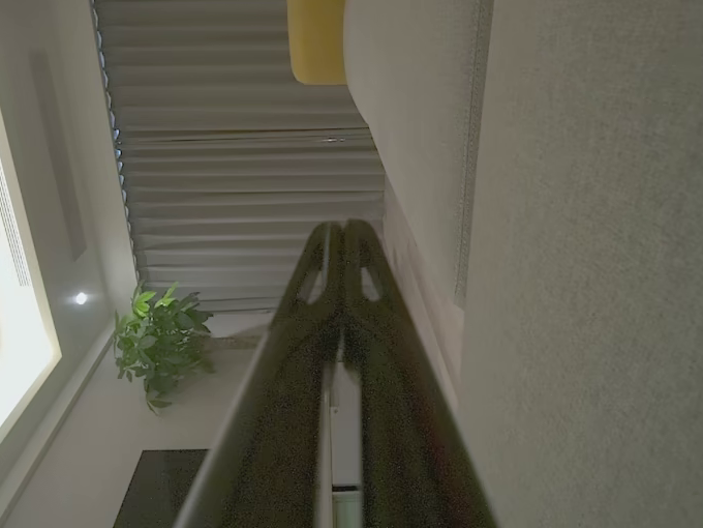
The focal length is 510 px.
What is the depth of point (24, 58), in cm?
315.8
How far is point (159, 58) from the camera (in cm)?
360.6
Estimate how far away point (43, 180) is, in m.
3.372
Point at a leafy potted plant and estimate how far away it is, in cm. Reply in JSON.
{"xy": [159, 338], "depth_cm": 336.3}
